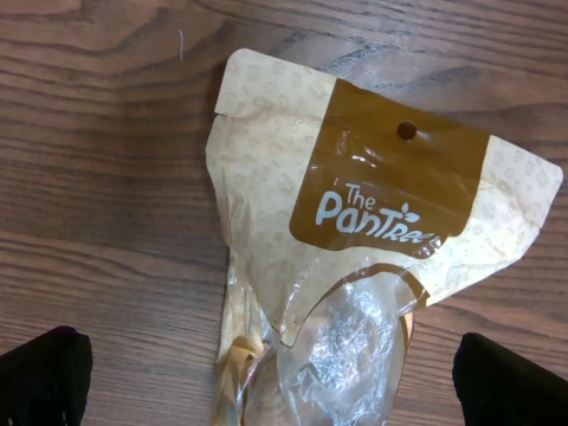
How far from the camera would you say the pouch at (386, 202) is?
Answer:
The z-distance from the camera to the pouch at (386, 202) is 14.9 centimeters.
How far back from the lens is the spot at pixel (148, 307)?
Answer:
The distance from the camera to the spot at pixel (148, 307) comes out to 21.6 centimeters.
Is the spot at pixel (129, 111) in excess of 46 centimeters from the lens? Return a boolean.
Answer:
false
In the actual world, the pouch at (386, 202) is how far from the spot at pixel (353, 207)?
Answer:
The straight-line distance between the pouch at (386, 202) and the spot at pixel (353, 207) is 1.3 centimeters.
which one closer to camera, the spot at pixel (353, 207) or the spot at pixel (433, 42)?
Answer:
Comparing how far the spot at pixel (353, 207) and the spot at pixel (433, 42) are from the camera, the nearer is the spot at pixel (353, 207).
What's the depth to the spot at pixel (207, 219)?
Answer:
The distance from the camera to the spot at pixel (207, 219) comes out to 20.2 centimeters.
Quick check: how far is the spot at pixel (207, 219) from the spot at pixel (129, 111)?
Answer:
The spot at pixel (207, 219) and the spot at pixel (129, 111) are 6.6 centimeters apart.
